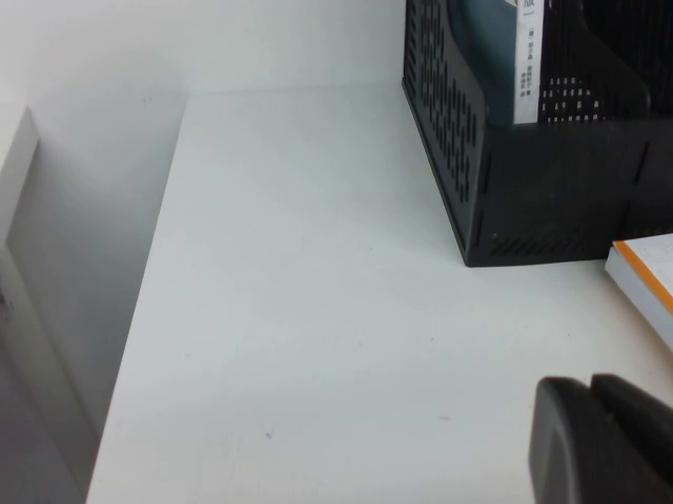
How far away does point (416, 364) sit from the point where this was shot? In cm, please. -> 33.8
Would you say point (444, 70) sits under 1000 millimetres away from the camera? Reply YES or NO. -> YES
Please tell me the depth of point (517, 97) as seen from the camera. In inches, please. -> 14.0
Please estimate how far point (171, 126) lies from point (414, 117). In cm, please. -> 23.2
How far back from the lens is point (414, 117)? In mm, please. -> 543
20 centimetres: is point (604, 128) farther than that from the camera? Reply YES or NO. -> YES
